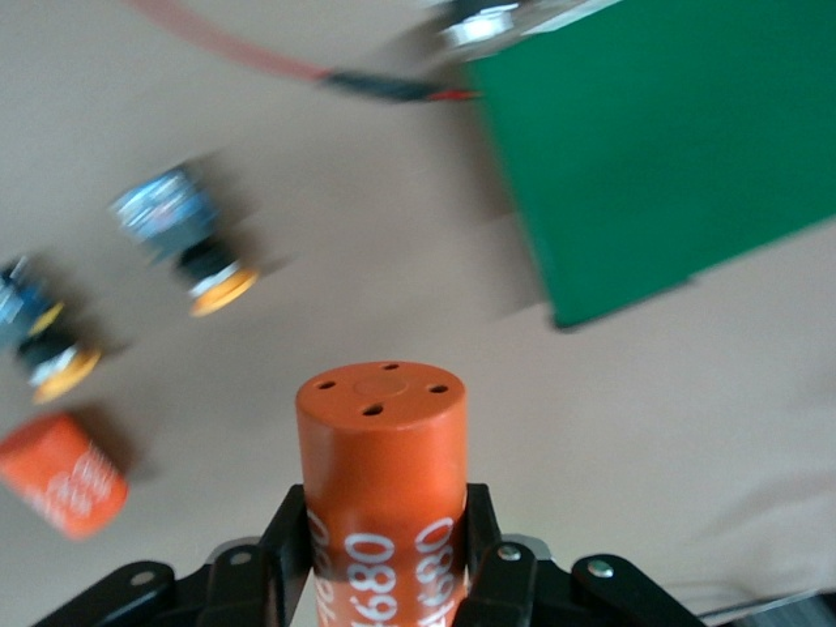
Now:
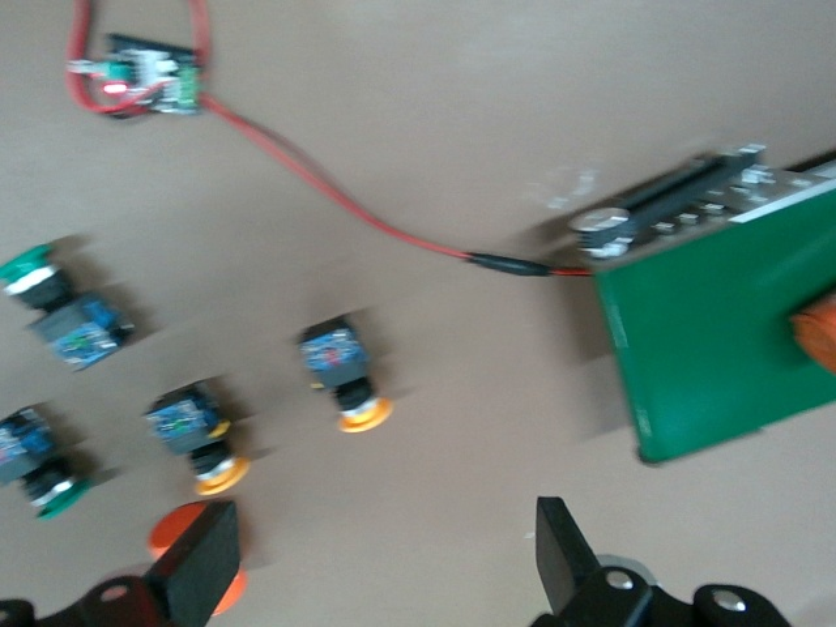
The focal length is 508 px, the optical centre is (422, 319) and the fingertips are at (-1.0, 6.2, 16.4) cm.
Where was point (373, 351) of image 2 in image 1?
[231, 211]
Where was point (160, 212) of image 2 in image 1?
out of view
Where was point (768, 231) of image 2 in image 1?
out of view
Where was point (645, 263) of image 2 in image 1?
[536, 40]
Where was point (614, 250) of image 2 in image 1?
[495, 24]
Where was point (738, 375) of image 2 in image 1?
[655, 205]
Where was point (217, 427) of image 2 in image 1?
[42, 318]
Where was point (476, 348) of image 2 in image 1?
[357, 202]
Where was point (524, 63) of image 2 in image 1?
out of view
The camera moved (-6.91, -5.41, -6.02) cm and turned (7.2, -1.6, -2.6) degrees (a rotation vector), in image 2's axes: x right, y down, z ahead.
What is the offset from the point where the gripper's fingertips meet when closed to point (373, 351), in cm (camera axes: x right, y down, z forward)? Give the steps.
In image 1: (231, 211)
Lens distortion: small
With the camera's turn undone = (231, 211) rotated by (-7.2, 1.6, 2.6) degrees = (254, 269)
Parallax in x = 254 − 373 = -119 px
Pixels from centre = 254 − 422 = -168 px
Depth = (focal length × move right − pixels from centre × move ahead) ÷ parallax = (508 × (-6.91) − (-168) × (-6.02)) ÷ (-119) = (-3510.28 − 1011.36) ÷ (-119) = -4521.64 ÷ (-119) = 38.0 cm
Right of the camera = (x − centre x) × depth ÷ focal length = (373 − 422) × 38.0 ÷ 508 = -3.7 cm
Down from the camera = (y − centre y) × depth ÷ focal length = (351 − 319) × 38.0 ÷ 508 = 2.4 cm
From the fingertips = (right, down, depth) − fingertips = (-3.7, 2.4, 38.0) − (-1.0, 6.2, 16.4) = (-2.7, -3.8, 21.6) cm
Between the fingers? no
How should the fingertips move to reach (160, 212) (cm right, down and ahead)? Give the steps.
In image 1: out of view, so can't triangulate
Estimated depth ≈ 32.2 cm
Right of the camera ≈ -16.8 cm
Down from the camera ≈ -6.8 cm
From the fingertips = (right, down, depth) − fingertips = (-16.8, -6.8, 32.2) − (-1.0, 6.2, 16.4) = (-15.8, -13.0, 15.8) cm
Between the fingers? no
